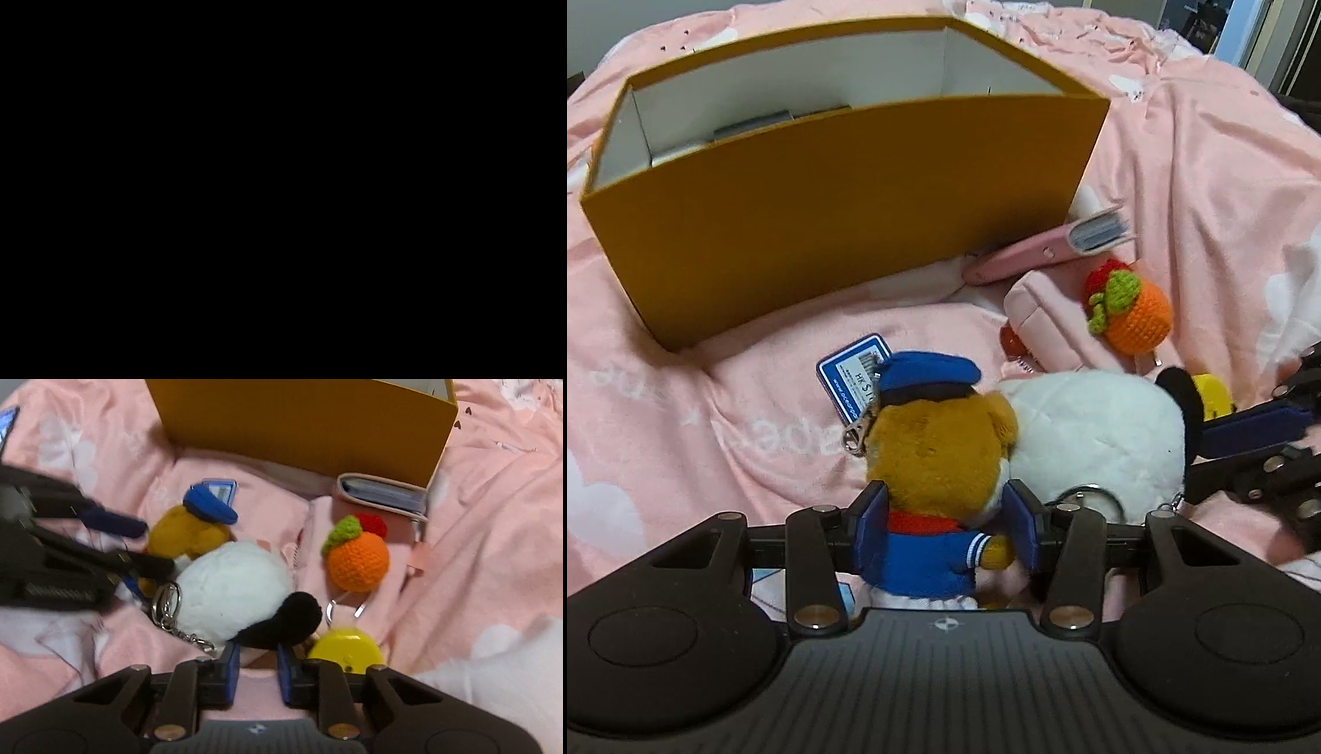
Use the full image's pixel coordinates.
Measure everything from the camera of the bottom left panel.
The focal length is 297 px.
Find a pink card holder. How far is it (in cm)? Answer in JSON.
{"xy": [381, 497], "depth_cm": 19.6}
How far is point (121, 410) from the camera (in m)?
0.316
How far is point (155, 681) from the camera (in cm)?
8.5
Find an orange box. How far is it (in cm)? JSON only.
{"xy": [302, 426], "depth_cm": 23.9}
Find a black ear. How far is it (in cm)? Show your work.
Position in the image: (286, 619)
Endpoints: (255, 648), (317, 603)
Size in pixels = sqrt((317 - 255)**2 + (648 - 603)**2) = 77 px
True size ~ 4.4 cm
Distance = focal length * true size / size in pixels = 297 * 4.4 / 77 = 17.0 cm
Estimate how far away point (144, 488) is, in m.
0.295
